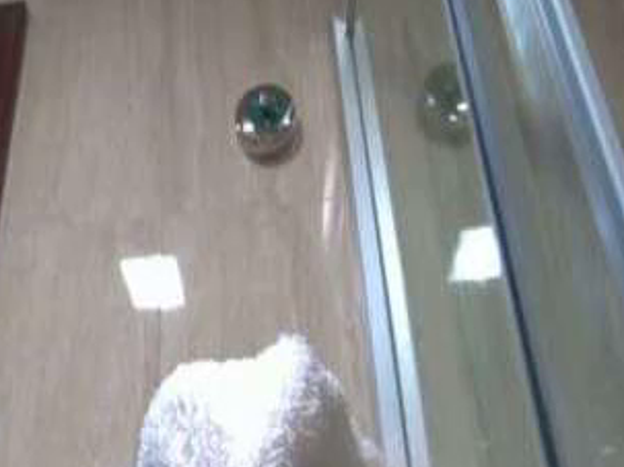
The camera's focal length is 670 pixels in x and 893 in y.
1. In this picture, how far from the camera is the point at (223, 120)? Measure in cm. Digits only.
101.1
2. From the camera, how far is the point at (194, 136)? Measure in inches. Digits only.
39.2
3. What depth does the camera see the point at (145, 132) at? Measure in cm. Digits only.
99.8
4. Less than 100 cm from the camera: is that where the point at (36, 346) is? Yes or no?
yes
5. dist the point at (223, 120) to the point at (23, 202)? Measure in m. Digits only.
0.319
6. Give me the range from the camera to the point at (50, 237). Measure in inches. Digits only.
35.9
